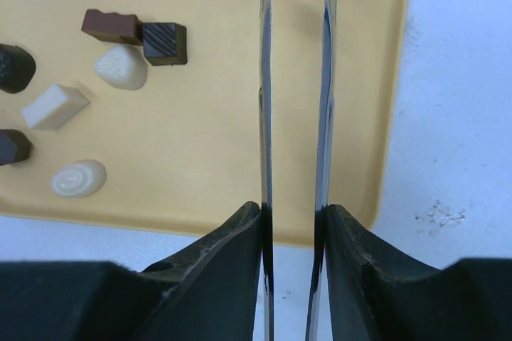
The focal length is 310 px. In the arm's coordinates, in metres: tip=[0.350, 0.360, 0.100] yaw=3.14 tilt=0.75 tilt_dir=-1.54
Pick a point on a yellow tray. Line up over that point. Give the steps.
Yellow tray: pixel (170, 134)
Going straight down, the gripper lands at: (298, 181)
Offset right in the picture ~ -0.095 m
Offset up in the picture ~ 0.035 m
Picture right, in the arm's axes = (cos(yaw), sin(yaw)) = (cos(3.14), sin(3.14)) = (-1.000, 0.002)
Picture up, in the arm's axes = (-sin(yaw), cos(yaw)) = (-0.002, -1.000)
Move = offset right * picture right + offset up * picture up = -0.095 * (-1.000, 0.002) + 0.035 * (-0.002, -1.000) = (0.095, -0.035) m
New position = tip + move = (0.350, 0.360) + (0.095, -0.035) = (0.445, 0.325) m
Distance to move = sqrt(0.095**2 + (-0.035)**2) = 0.101 m
Lined up before the move (within 0.02 m)? 0.101 >= 0.02, so no
